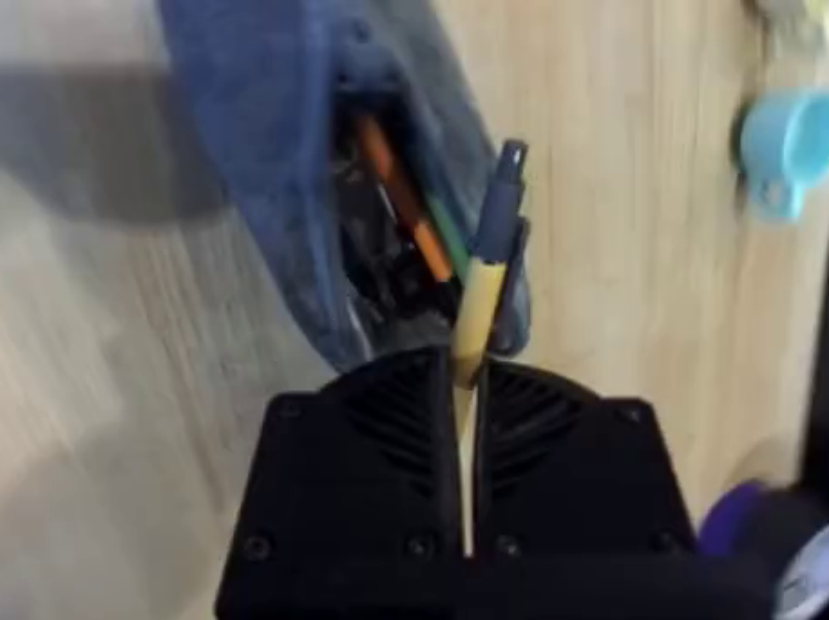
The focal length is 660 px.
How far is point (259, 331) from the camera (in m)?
0.290
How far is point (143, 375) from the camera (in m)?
0.271
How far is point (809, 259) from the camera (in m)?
0.486
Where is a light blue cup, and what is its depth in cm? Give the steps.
Location: (795, 120)
Edge pixels: (793, 91), (793, 221)
Apparent size = 221 − 91 = 130 px
True size ≈ 7.3 cm
Depth = focal length × true size ÷ apparent size = 660 × 7.3 ÷ 130 = 37.1 cm
